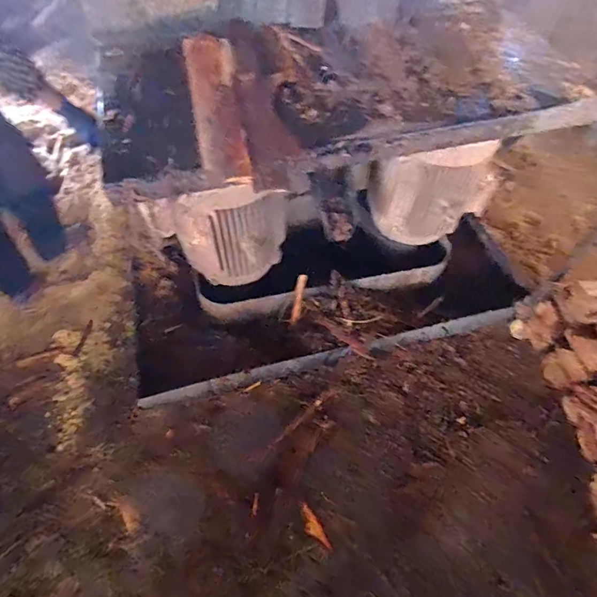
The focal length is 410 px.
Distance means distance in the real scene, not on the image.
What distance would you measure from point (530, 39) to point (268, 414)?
4.330 feet

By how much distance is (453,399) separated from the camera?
4.667 ft

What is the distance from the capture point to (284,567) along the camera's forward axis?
3.869 feet

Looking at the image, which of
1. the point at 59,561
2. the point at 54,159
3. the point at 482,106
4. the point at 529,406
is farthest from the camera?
the point at 54,159

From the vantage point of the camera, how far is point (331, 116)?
0.898 meters

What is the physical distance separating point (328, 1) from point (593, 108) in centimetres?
67.7

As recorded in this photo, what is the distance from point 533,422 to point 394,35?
1.285 metres

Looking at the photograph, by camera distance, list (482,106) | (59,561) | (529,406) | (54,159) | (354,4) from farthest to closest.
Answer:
(54,159), (529,406), (59,561), (354,4), (482,106)

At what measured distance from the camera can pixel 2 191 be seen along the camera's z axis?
5.186ft

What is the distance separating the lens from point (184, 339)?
150.5 cm

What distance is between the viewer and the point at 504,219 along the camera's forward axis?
183.8cm

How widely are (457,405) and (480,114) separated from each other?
92.6cm

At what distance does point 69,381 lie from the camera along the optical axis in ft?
4.741

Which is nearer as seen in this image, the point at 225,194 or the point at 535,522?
the point at 225,194

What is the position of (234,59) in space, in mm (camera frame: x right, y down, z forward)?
(-148, -555, 956)

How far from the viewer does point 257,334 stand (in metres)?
1.510

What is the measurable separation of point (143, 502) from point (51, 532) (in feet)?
0.867

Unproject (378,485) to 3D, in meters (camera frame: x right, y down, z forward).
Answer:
(0.255, 0.597, 1.310)

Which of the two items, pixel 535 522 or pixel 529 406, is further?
pixel 529 406

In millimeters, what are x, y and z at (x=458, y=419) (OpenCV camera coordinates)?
(538, 405, 1381)

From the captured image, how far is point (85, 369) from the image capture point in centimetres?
146.2

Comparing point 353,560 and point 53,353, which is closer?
point 353,560

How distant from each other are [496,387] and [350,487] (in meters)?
0.676
